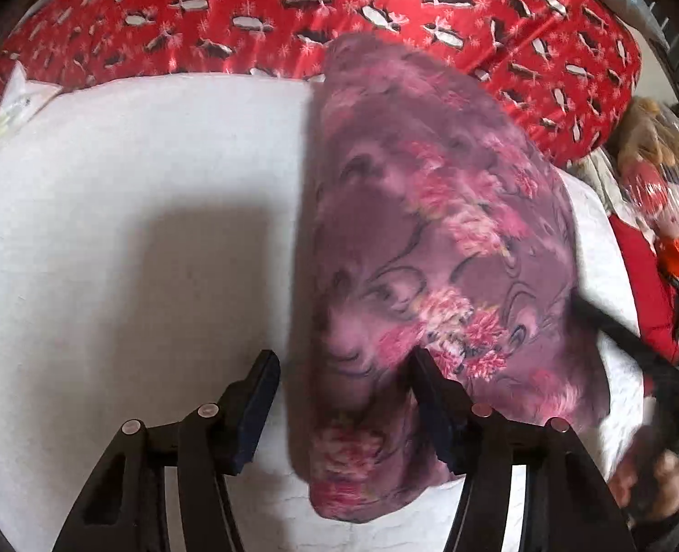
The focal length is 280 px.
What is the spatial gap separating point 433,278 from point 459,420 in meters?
0.062

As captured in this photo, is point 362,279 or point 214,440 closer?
point 214,440

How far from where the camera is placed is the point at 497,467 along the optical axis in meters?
0.047

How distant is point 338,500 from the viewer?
0.091 meters

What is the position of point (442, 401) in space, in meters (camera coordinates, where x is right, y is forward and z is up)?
(0.033, 0.080, -0.040)

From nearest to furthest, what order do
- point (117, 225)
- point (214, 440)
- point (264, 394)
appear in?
point (214, 440), point (264, 394), point (117, 225)

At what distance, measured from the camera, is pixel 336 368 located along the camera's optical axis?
0.335ft

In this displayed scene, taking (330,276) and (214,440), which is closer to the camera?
(214,440)

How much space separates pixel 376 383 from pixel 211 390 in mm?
77

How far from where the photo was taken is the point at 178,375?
4.48 inches

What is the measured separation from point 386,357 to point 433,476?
63mm

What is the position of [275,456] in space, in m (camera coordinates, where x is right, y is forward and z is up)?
(-0.030, 0.110, -0.084)

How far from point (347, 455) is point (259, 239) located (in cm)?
12.1

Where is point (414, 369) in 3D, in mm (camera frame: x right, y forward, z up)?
(30, 105, -37)

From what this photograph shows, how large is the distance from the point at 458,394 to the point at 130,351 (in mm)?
148

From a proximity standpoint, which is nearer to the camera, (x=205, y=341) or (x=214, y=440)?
(x=214, y=440)

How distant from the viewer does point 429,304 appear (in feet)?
0.372

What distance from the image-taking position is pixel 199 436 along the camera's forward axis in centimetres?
6.0

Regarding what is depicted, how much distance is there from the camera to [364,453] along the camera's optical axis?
96 millimetres

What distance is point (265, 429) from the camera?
115 millimetres

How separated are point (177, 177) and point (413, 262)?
0.159 metres

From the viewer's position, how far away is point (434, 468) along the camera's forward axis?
0.098 metres

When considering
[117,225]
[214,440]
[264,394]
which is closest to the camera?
[214,440]
